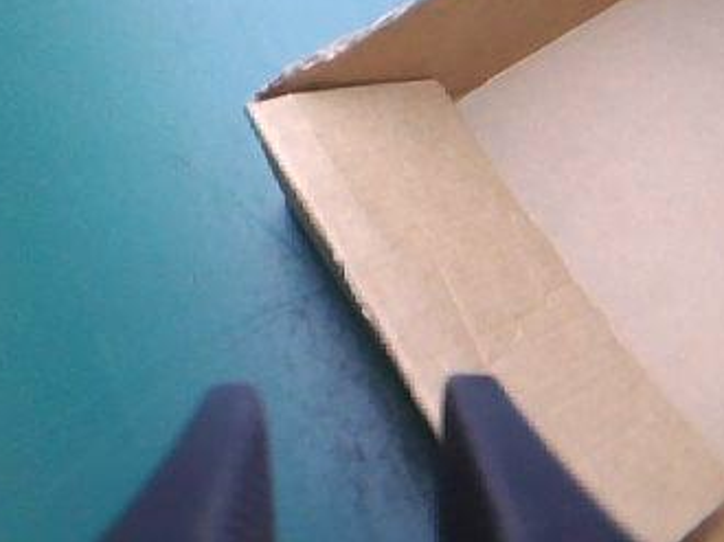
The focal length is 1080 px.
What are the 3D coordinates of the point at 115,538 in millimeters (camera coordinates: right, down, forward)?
(-19, 20, 85)

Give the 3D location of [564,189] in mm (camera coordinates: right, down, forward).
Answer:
(75, -30, 399)

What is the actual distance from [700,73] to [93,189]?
239 millimetres

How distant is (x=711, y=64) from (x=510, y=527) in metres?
0.357

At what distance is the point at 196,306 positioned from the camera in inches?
16.45

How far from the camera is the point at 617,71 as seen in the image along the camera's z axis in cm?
41.0

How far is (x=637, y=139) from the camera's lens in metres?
0.403

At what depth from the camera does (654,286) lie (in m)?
0.390

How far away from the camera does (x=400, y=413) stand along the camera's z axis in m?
0.404

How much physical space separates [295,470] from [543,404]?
125mm

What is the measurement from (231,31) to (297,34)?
0.027 metres

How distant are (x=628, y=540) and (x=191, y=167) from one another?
36.2 centimetres

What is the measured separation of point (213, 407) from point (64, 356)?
1.059 ft

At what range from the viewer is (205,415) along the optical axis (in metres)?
0.108

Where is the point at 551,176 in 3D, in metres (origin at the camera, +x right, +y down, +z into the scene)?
(0.070, -0.035, 0.401)

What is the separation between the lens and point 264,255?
1.384 feet

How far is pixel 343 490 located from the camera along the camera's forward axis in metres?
0.402

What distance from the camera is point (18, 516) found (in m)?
0.405
